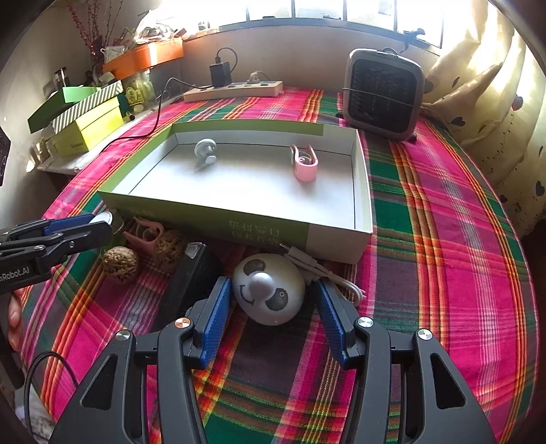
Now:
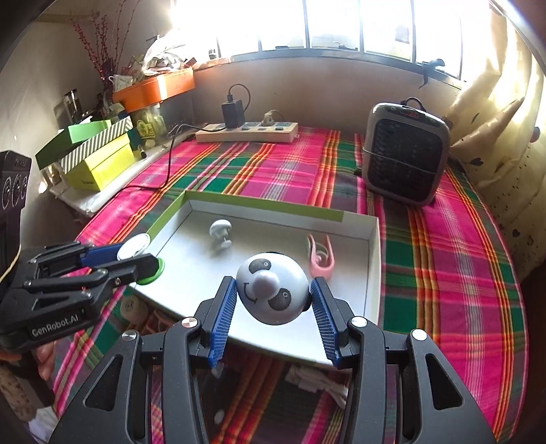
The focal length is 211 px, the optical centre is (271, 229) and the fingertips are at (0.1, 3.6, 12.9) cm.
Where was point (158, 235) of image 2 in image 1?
[144, 161]
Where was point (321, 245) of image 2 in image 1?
[304, 153]
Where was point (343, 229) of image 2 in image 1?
[325, 144]
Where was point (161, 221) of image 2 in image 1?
[148, 146]
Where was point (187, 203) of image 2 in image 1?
[174, 136]
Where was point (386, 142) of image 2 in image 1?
[363, 79]
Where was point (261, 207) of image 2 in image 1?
[246, 128]
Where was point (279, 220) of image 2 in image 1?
[263, 140]
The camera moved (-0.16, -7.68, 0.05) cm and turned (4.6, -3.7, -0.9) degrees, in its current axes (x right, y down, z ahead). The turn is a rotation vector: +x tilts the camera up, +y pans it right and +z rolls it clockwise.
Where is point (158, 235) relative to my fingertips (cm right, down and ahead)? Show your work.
In image 1: (144, 161)
Lens distortion: too large to triangulate
Depth by eye ≈ 22.8 cm
Right of the camera ≈ -13.6 cm
Down from the camera ≈ 0.8 cm
Offset = (right, down, depth) - fingertips = (-13.6, 0.8, 22.8) - (0.1, 3.6, 12.9) = (-13.7, -2.8, 9.9) cm
Between the fingers? no
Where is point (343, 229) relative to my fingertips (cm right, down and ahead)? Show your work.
In image 1: (325, 144)
Lens distortion: too large to triangulate
Depth by eye ≈ 22.1 cm
Right of the camera ≈ 7.9 cm
Down from the camera ≈ 0.0 cm
Offset = (right, down, depth) - fingertips = (7.9, 0.0, 22.1) - (0.1, 3.6, 12.9) = (7.8, -3.6, 9.2) cm
Between the fingers? no
